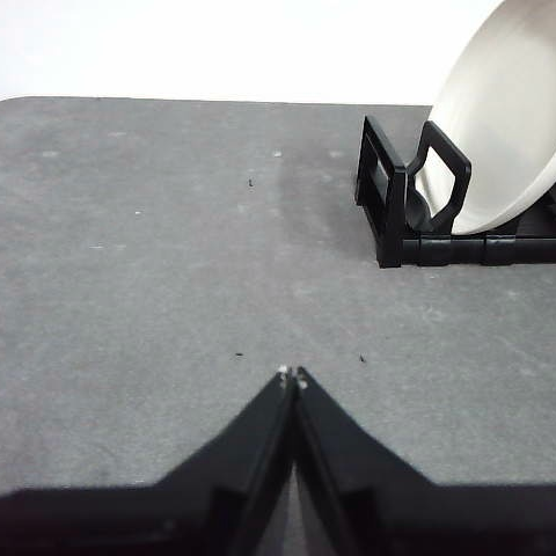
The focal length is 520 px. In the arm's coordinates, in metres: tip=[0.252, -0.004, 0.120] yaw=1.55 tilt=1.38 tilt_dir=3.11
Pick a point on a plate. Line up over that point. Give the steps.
Plate: pixel (519, 103)
Spot straight below the gripper: below the image
Gap right in the image ≈ 0.175 m
Gap up in the image ≈ 0.317 m
Image right, in the arm's axes = (cos(yaw), sin(yaw)) = (cos(1.55), sin(1.55)) = (0.021, 1.000)
Image up, in the arm's axes = (-sin(yaw), cos(yaw)) = (-1.000, 0.021)
Move = gap right × image right + gap up × image up = 0.175 × (0.021, 1.000) + 0.317 × (-1.000, 0.021) = (-0.313, 0.182) m
Target = tip + move = (0.252, -0.004) + (-0.313, 0.182) = (-0.061, 0.178) m
Length of the move = √((-0.313)² + 0.182²) = 0.362 m
Already lined up (within 0.02 m)? 0.362 ≥ 0.02, so no
